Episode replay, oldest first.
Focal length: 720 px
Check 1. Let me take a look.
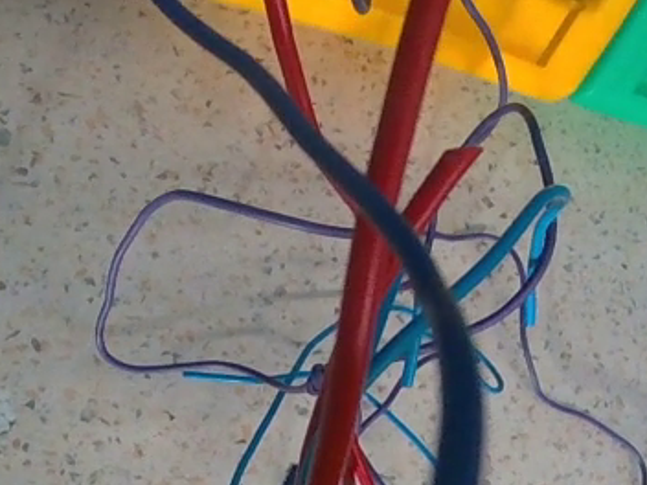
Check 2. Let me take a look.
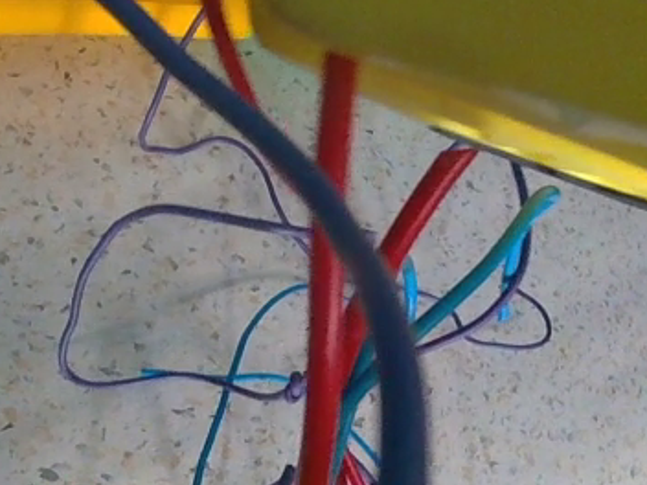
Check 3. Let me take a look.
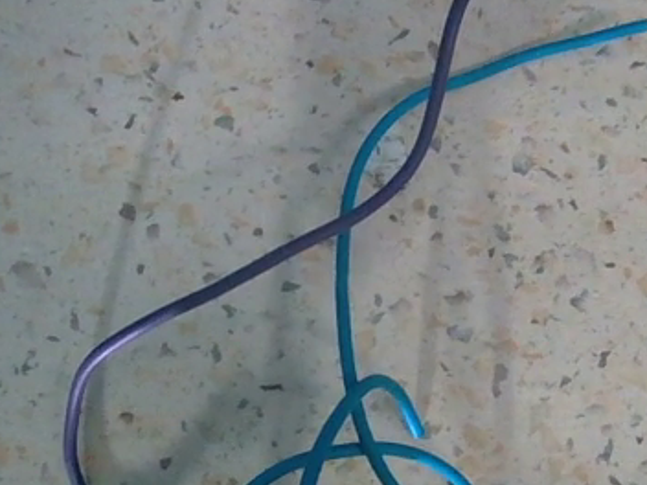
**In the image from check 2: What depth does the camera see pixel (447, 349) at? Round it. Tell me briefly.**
It's 26 centimetres away.

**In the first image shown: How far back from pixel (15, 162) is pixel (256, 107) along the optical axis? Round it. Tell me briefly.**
Around 3 centimetres deeper.

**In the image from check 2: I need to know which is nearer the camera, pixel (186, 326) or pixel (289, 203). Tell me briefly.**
Pixel (186, 326).

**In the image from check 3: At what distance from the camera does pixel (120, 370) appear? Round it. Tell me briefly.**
10 centimetres, roughly.

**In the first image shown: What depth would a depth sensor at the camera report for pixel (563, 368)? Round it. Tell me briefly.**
Estimated at 25 centimetres.

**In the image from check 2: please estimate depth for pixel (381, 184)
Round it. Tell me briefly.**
Roughly 26 centimetres.

